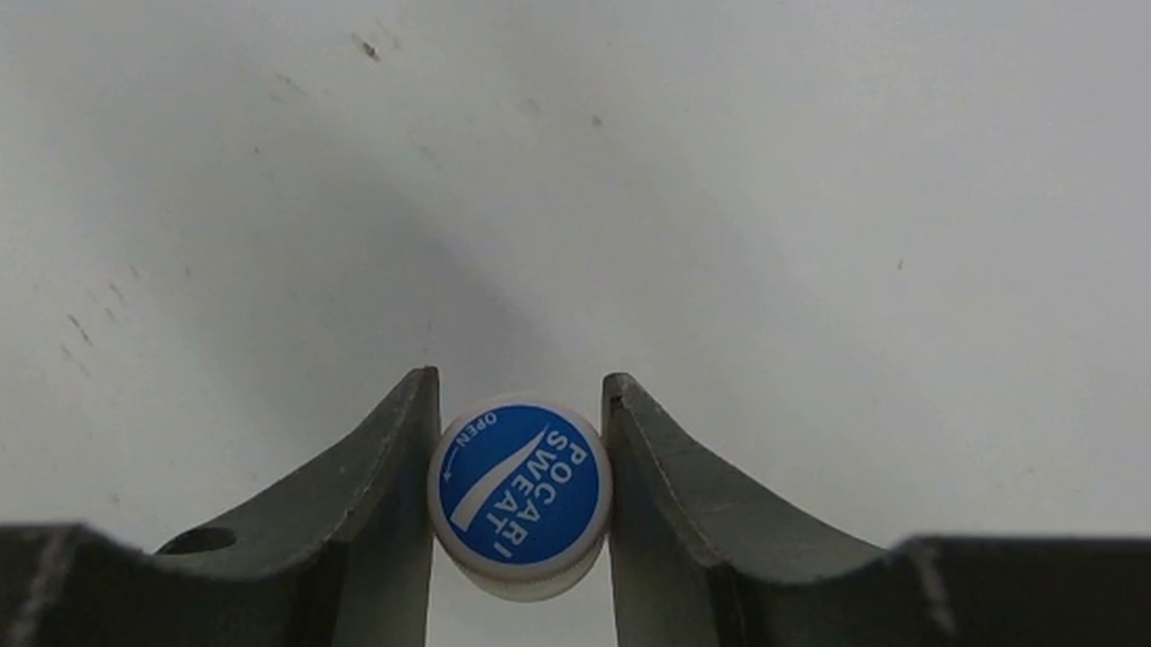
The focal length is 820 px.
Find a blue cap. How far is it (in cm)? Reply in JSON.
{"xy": [522, 470], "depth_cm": 12.3}
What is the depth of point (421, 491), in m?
0.118
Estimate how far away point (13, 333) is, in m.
0.218
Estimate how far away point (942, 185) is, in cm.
19.5
